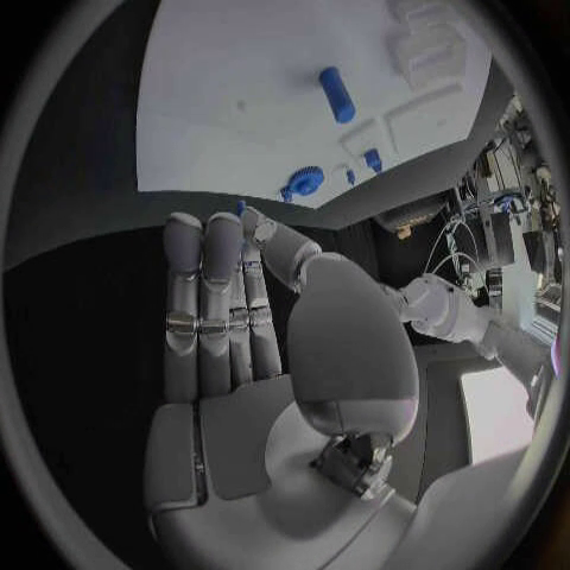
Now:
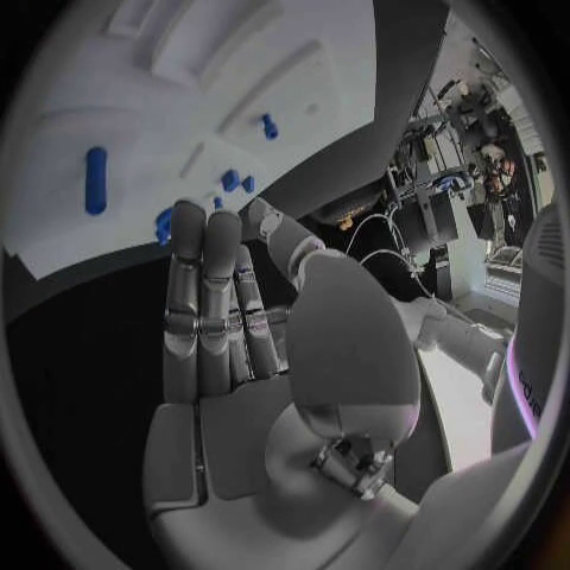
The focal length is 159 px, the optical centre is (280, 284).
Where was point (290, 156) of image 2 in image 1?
[407, 152]
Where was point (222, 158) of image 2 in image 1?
[373, 137]
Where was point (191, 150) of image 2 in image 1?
[363, 120]
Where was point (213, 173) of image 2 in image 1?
[359, 147]
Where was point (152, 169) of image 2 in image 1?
[331, 120]
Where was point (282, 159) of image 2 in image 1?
[401, 154]
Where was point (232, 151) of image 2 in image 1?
[382, 134]
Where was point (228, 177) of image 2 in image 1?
[371, 155]
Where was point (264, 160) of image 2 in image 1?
[392, 150]
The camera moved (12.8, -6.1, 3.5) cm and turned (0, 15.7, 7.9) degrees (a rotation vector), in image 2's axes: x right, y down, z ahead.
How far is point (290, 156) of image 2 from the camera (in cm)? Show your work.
Same point in image 1: (407, 152)
Lens distortion: too large to triangulate
Depth ~ 21.6 cm
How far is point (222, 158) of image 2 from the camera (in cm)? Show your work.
Same point in image 1: (373, 137)
Lens distortion: too large to triangulate
Depth ~ 16.1 cm
